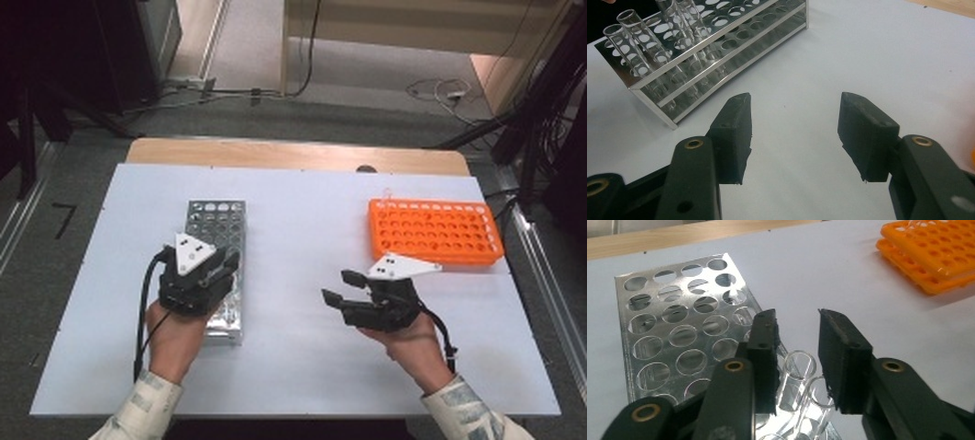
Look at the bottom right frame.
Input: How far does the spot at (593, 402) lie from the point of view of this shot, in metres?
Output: 0.198 metres
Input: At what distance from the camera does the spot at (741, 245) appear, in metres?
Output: 0.365 metres
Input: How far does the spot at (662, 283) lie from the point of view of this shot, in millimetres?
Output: 193 millimetres
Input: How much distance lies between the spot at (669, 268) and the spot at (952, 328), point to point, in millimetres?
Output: 325 millimetres
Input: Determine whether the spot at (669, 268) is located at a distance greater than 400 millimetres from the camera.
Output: nope
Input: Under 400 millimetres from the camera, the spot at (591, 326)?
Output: yep
